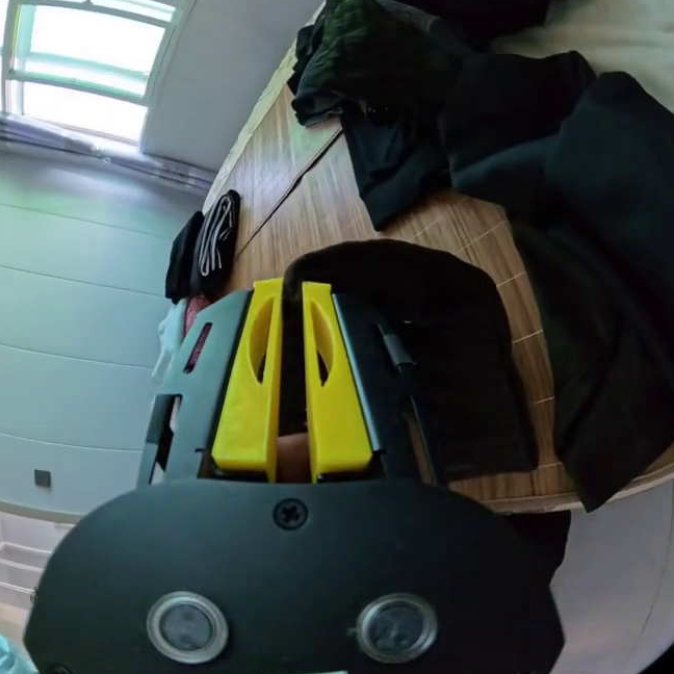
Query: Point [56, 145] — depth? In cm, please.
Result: ~128cm
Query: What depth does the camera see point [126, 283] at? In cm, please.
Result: ~171cm
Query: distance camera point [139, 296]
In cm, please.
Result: ~175cm
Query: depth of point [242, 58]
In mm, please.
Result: ~1288mm
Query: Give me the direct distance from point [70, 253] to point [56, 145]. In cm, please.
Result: ~104cm
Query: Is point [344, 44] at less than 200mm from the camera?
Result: no
